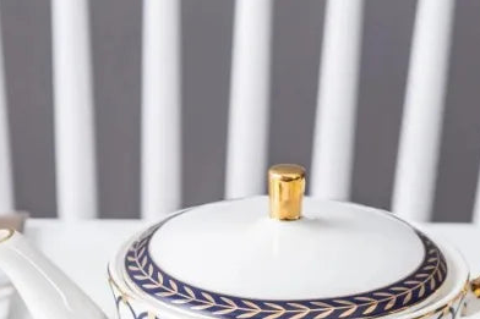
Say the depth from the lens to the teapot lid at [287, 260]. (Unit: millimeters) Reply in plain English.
The distance between the lens and the teapot lid at [287, 260] is 958 mm.
